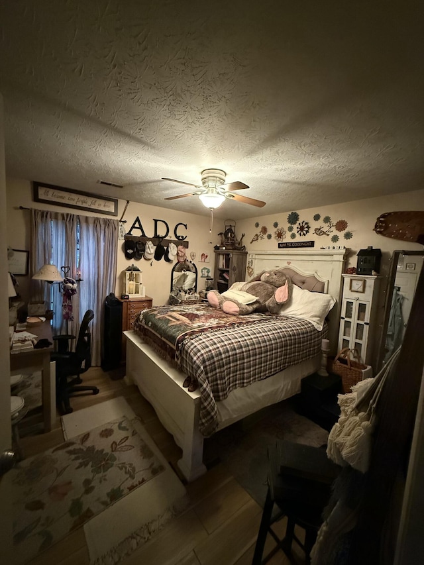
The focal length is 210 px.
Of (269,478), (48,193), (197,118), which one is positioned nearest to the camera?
(269,478)

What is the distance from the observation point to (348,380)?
2.46 meters

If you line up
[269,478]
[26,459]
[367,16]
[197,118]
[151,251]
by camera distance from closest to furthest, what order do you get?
[367,16], [269,478], [197,118], [26,459], [151,251]

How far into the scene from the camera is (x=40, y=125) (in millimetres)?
1443

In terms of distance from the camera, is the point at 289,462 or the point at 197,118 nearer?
the point at 289,462

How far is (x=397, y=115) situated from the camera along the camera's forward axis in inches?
46.4

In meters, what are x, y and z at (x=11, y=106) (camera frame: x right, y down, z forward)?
(-1.19, -1.05, 1.25)

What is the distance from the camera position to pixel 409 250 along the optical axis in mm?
2369

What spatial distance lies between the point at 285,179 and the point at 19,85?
210 cm

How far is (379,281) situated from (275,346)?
1.57m

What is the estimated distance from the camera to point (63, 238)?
2889 millimetres

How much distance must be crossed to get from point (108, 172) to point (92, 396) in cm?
257

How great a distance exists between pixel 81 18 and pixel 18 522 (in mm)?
2637

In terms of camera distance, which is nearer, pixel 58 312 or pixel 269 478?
pixel 269 478

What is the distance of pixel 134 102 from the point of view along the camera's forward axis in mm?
1196

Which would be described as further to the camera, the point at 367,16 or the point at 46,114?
the point at 46,114

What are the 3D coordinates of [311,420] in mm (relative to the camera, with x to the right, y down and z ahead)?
(1095, 1523, 2316)

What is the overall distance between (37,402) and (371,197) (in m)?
4.61

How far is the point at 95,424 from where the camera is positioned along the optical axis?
2.09m

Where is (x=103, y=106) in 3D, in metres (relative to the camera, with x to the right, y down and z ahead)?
(-0.64, -1.04, 1.24)

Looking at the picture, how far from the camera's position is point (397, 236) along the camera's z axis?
2.43 m

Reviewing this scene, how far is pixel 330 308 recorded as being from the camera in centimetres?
282

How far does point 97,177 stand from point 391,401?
9.80 feet
